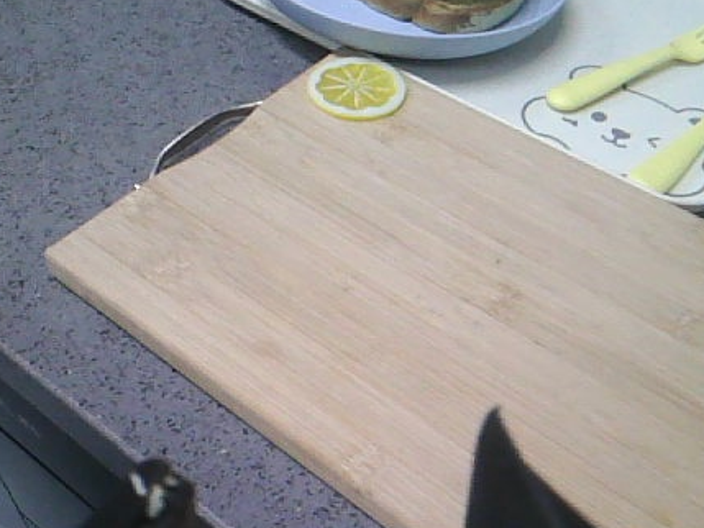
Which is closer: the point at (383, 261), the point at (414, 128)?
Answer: the point at (383, 261)
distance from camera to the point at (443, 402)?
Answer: 34.3 cm
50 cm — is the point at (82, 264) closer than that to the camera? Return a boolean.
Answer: true
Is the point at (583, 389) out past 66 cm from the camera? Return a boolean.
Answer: false
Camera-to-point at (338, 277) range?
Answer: 38.5 cm
